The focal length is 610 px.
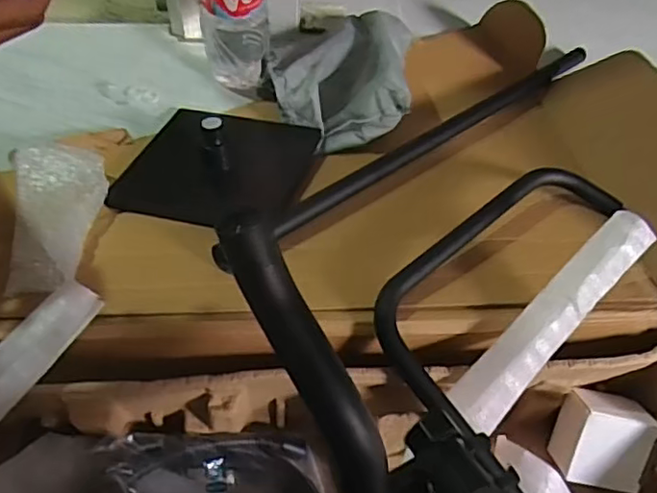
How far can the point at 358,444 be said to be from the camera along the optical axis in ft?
0.863

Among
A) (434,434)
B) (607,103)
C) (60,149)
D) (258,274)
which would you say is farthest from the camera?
(607,103)

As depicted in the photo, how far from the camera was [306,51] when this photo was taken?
0.807 metres

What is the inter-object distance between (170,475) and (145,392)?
0.306 ft

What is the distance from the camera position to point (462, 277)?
0.589m

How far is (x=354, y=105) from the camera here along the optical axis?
2.509ft

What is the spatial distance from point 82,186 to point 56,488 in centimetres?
33.6

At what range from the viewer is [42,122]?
82.6cm

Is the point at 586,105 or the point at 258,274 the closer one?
the point at 258,274

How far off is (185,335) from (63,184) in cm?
27.4

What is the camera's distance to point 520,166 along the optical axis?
769 mm

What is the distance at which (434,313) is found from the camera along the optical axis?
22.09 inches

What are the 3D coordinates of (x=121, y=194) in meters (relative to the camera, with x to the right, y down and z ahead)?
(-0.235, -0.059, 0.693)

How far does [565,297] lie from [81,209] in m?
0.494

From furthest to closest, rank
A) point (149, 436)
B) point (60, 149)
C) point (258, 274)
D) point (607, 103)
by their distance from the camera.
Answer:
point (607, 103)
point (60, 149)
point (149, 436)
point (258, 274)

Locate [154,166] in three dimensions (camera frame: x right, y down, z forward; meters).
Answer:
(-0.206, -0.095, 0.723)

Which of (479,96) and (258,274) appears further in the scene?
(479,96)

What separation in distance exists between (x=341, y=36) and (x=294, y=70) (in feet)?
0.332

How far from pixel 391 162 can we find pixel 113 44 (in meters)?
0.468

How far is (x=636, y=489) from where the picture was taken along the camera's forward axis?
570 millimetres

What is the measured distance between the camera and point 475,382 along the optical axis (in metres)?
0.522

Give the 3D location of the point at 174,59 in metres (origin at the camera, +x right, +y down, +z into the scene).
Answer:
(-0.226, -0.275, 0.896)
